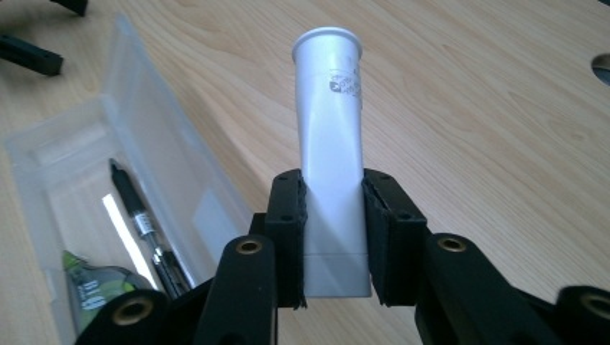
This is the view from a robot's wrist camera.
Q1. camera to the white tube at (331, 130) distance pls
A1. About 9.7 centimeters

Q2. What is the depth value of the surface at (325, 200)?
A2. About 9.3 centimeters

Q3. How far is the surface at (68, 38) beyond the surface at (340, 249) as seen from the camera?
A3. About 21.3 centimeters

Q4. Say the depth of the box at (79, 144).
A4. About 24.3 centimeters

